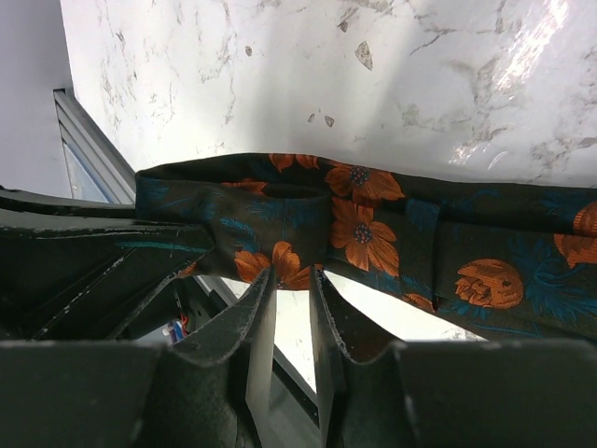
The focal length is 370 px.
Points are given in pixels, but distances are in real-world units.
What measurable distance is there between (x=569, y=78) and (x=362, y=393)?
0.112 metres

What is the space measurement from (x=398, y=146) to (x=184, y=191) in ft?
0.308

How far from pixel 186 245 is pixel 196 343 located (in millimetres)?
100

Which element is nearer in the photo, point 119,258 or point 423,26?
point 423,26

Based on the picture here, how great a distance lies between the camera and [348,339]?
7.7 centimetres

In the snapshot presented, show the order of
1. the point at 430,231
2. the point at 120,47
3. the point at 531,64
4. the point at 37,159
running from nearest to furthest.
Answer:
the point at 531,64 < the point at 430,231 < the point at 120,47 < the point at 37,159

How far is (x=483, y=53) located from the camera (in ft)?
0.385

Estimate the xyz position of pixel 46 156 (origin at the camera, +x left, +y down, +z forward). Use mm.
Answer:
(369, -101, 531)

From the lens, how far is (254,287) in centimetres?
11.9

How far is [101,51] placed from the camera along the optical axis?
32.8 cm

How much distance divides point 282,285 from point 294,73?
102 mm

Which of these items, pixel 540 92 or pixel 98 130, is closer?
pixel 540 92

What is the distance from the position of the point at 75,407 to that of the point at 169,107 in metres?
0.278

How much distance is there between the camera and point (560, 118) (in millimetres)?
109

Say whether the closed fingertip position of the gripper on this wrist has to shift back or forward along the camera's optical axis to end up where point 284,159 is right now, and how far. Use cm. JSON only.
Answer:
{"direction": "forward", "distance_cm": 2.7}

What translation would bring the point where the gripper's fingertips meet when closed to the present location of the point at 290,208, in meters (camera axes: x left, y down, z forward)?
(0.001, -0.028, 0.007)

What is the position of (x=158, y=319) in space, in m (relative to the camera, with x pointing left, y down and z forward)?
(0.131, 0.090, 0.343)

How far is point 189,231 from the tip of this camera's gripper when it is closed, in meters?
0.053

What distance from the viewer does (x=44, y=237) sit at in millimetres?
131

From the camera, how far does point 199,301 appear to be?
342 millimetres

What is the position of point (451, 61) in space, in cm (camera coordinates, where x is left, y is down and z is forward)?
(-5.3, -5.7, 12.5)

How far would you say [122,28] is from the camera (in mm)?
284

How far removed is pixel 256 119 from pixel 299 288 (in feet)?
0.328

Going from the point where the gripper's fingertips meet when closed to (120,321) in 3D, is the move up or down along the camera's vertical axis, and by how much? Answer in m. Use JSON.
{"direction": "down", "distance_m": 0.021}

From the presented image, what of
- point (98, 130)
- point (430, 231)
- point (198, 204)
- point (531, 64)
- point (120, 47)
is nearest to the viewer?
point (531, 64)

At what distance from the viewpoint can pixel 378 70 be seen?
14.5 cm

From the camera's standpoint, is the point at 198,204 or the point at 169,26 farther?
the point at 169,26
